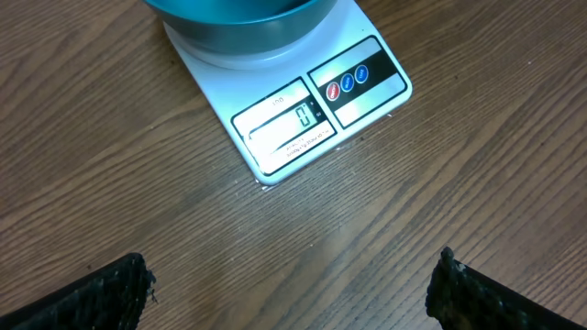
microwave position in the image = Microwave not found
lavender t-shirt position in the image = No lavender t-shirt in view
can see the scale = Yes
